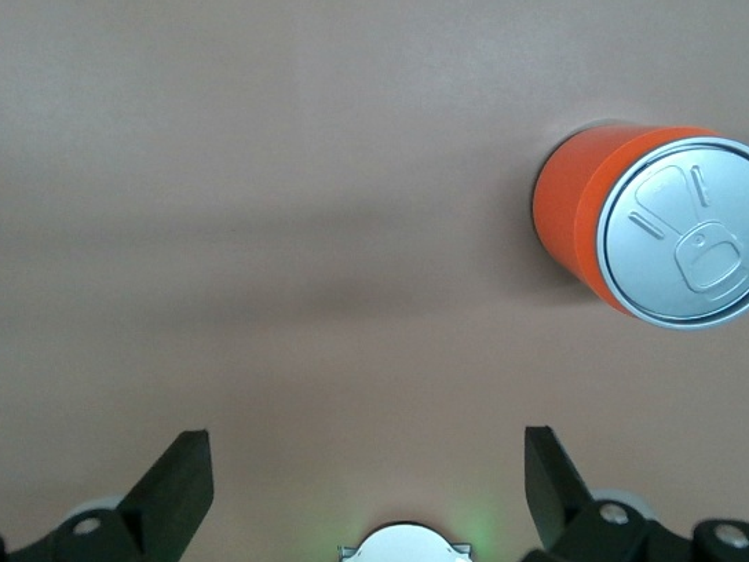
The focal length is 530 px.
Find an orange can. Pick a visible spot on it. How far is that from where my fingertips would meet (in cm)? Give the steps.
Where the fingertips would meet: pixel (369, 435), depth ≈ 16.4 cm
Orange can: pixel (671, 219), depth ≈ 43.4 cm
Forward = object depth - fingertip depth = 43.4 - 16.4 = 27.0 cm
Right of the fingertips ≈ 22.9 cm
Down from the fingertips ≈ -7.8 cm
Distance = √(forward² + right² + down²) = √(27.0² + 22.9² + (-7.8)²) = 36.3 cm
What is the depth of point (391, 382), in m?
0.692
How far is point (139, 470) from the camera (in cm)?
72.7
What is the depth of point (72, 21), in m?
0.601
